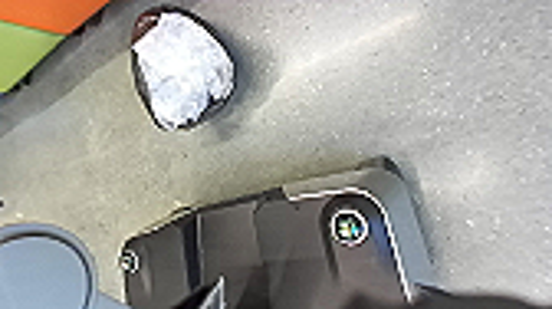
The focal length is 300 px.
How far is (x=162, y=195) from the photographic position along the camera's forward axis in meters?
1.039

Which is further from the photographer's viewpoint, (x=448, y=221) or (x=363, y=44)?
(x=363, y=44)

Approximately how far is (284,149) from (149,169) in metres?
0.547

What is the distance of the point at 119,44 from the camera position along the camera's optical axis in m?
1.090

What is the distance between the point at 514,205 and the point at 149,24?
0.854m

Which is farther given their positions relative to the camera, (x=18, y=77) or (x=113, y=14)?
(x=18, y=77)

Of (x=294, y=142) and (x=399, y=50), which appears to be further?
(x=294, y=142)

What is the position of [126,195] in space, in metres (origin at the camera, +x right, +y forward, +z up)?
(-0.570, 1.138, -0.157)

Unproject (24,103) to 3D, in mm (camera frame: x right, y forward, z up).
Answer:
(-1257, 1486, 258)

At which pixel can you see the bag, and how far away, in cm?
[185, 73], 72.7 cm

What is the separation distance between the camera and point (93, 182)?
1.241 m

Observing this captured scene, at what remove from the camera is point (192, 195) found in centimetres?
96.9

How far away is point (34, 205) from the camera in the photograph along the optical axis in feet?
4.946

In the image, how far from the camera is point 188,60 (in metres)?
0.684

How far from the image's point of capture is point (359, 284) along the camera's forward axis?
42.9 cm

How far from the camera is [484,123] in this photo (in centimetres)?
58.4

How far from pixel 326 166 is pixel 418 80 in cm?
28.1

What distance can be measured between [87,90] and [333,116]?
1.051m
